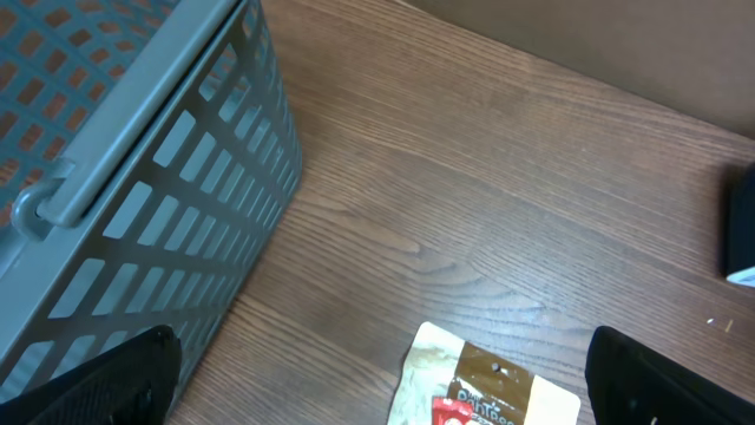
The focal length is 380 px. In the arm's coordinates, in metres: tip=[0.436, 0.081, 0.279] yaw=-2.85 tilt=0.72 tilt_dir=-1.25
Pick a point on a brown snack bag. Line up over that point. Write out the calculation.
Brown snack bag: pixel (452, 371)
Spot straight below the gripper: (383, 326)
Offset right in the picture: about 0.063 m
Offset up in the picture: about -0.039 m
Picture right, in the arm's axes = (cos(yaw), sin(yaw)) = (cos(-2.85), sin(-2.85)) = (-0.958, -0.287)
Picture up, in the arm's axes = (-sin(yaw), cos(yaw)) = (0.287, -0.958)
Move = offset right * picture right + offset up * picture up = 0.063 * (-0.958, -0.287) + (-0.039) * (0.287, -0.958) = (-0.072, 0.019) m
Target = tip + move = (0.436, 0.081) + (-0.072, 0.019) = (0.364, 0.100) m
Length of the move = sqrt((-0.072)^2 + 0.019^2) = 0.074 m
Already lined up (within 0.02 m)? 0.074 >= 0.02, so no
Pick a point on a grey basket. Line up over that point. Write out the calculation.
Grey basket: pixel (145, 217)
Spot straight below the gripper: (383, 326)
Offset right in the picture: about -0.115 m
Offset up in the picture: about 0.053 m
Picture right, in the arm's axes = (cos(yaw), sin(yaw)) = (cos(-2.85), sin(-2.85)) = (-0.958, -0.287)
Picture up, in the arm's axes = (-sin(yaw), cos(yaw)) = (0.287, -0.958)
Move = offset right * picture right + offset up * picture up = -0.115 * (-0.958, -0.287) + 0.053 * (0.287, -0.958) = (0.125, -0.018) m
Target = tip + move = (0.436, 0.081) + (0.125, -0.018) = (0.561, 0.063) m
Length of the move = sqrt(0.125^2 + (-0.018)^2) = 0.126 m
Already lined up (within 0.02 m)? 0.126 >= 0.02, so no
